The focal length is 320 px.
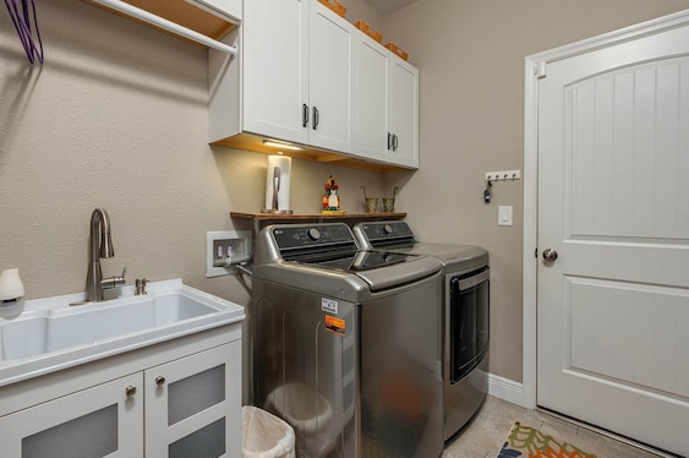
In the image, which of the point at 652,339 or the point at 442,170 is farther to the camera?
the point at 442,170

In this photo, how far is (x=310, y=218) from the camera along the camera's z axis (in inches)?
77.0

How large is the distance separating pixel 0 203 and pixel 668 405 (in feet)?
10.0

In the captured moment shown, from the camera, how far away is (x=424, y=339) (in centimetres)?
147

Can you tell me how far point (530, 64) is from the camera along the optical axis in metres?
2.06

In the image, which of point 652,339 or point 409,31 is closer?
point 652,339

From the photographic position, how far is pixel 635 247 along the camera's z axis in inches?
70.9

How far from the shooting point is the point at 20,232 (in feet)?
3.54

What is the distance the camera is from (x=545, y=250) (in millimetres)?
2060

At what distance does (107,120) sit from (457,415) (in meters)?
2.20

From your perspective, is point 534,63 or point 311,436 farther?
point 534,63

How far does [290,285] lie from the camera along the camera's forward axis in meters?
1.38

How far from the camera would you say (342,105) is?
187 centimetres

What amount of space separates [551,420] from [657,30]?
7.20 ft

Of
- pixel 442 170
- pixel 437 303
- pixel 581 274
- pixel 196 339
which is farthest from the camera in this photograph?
pixel 442 170

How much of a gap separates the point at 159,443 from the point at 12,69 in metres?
1.35

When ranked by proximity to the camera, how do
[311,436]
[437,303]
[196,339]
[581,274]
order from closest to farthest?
[196,339]
[311,436]
[437,303]
[581,274]

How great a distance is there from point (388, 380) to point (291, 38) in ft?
5.32

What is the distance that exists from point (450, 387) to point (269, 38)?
1942mm

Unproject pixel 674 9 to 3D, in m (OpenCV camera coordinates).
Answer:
(1.64, -1.10, 1.66)

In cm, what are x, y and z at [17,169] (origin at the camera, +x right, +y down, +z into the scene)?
(-116, -21, 107)

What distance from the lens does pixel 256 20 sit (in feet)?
4.61

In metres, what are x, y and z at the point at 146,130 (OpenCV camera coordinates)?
(-0.88, -0.44, 1.37)
